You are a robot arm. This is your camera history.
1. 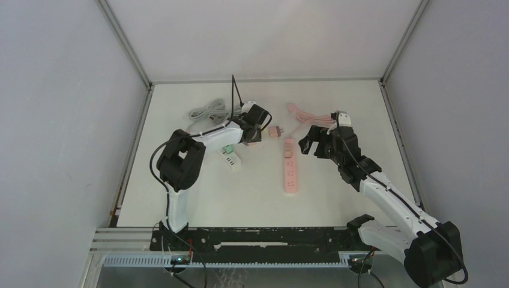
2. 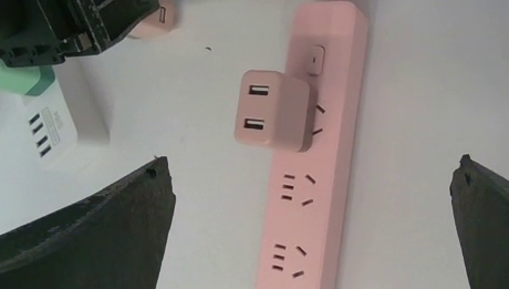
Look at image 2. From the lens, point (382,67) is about 29.3 cm away.
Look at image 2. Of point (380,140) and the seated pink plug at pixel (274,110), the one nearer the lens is the seated pink plug at pixel (274,110).
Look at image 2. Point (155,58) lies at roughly 39.3 cm from the camera.
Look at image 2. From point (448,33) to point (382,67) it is 4.5 cm.
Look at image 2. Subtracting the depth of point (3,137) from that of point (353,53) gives -20.3 cm.
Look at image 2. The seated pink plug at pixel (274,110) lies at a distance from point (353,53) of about 6.8 cm.
